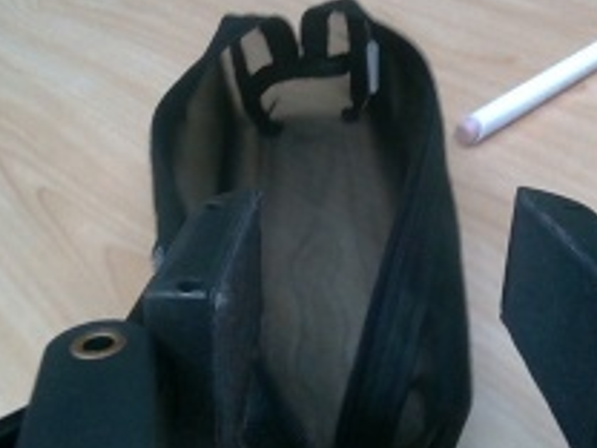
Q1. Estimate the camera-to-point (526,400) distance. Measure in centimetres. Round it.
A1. 20 cm

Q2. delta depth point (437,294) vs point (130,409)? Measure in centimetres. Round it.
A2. 10 cm

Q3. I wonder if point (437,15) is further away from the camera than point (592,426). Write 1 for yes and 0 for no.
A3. 1

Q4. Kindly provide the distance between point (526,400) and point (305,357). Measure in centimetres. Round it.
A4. 7 cm

